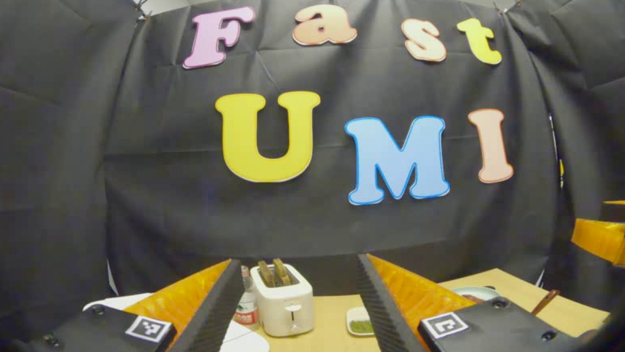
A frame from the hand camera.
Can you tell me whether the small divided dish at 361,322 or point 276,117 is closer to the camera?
The small divided dish at 361,322.

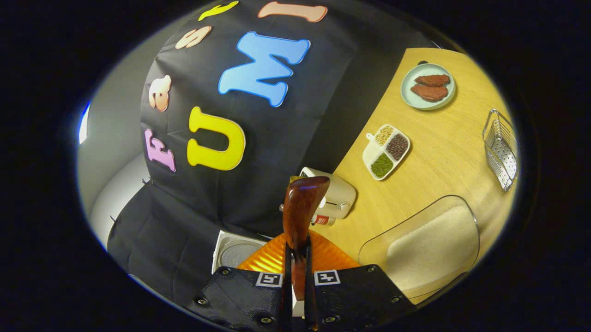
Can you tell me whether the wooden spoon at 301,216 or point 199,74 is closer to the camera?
The wooden spoon at 301,216.

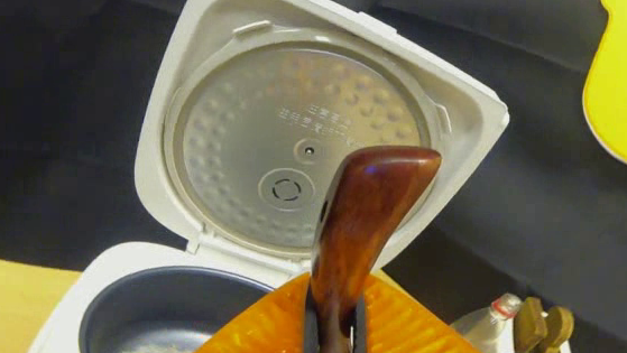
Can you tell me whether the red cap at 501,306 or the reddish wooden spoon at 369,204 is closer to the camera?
The reddish wooden spoon.

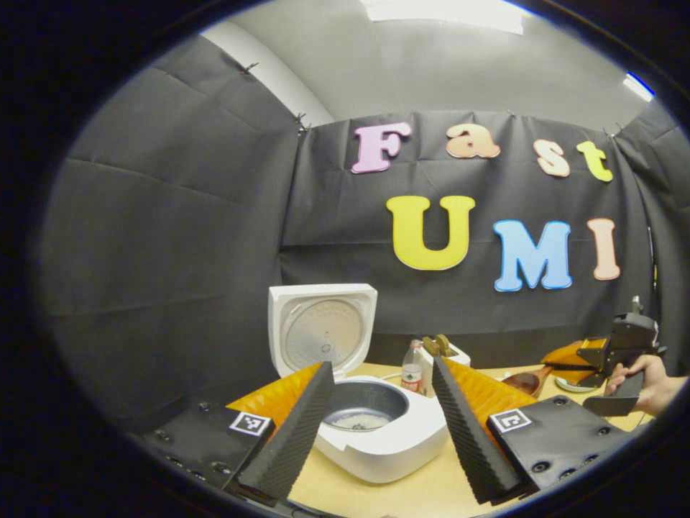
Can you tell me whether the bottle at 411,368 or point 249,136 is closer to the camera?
The bottle at 411,368.

